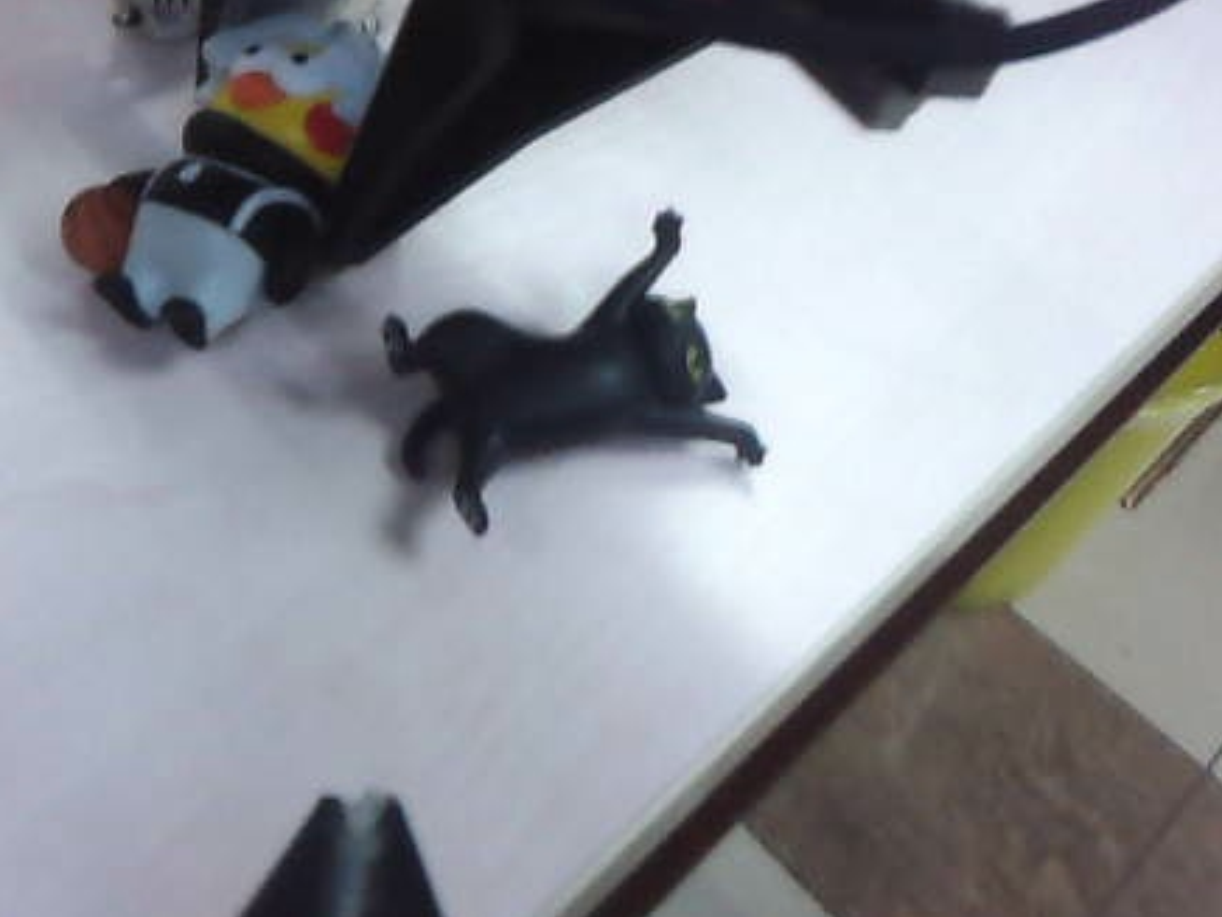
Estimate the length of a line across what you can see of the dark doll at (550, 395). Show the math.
Actual size ≈ 5.1 cm
Edges: (402, 450), (705, 339)
Size in pixels = sqrt((705 - 402)^2 + (450 - 339)^2) = 323 px
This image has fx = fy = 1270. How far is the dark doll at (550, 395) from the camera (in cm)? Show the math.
Distance = focal length * actual size / size in pixels = 1270 * 5.1 / 323 = 20.1 cm
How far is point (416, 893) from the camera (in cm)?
8.4
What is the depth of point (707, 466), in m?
0.205
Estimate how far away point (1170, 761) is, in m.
0.956
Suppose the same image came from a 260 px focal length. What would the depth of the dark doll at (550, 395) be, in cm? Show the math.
Distance = focal length * actual size / size in pixels = 260 * 5.1 / 323 = 4.1 cm
